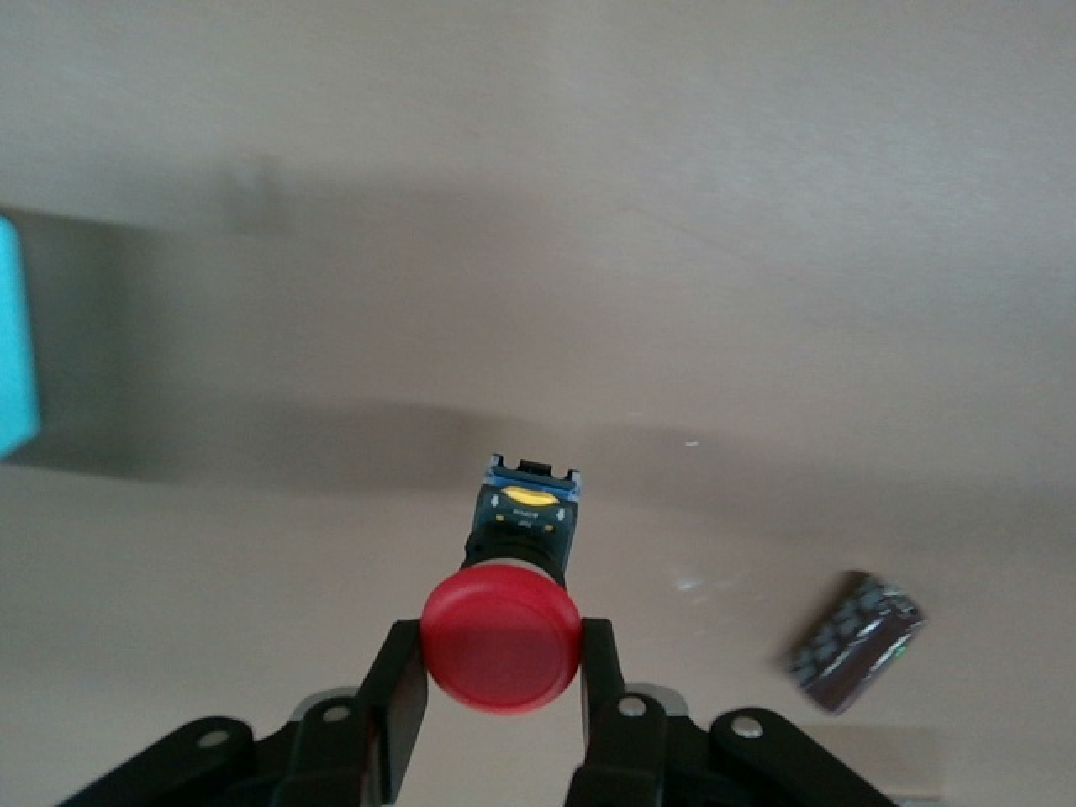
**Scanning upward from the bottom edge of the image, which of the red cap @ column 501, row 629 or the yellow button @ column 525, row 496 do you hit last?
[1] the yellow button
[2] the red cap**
1

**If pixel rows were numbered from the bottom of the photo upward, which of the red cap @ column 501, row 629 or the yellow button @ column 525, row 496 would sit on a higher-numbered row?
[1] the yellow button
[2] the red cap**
1

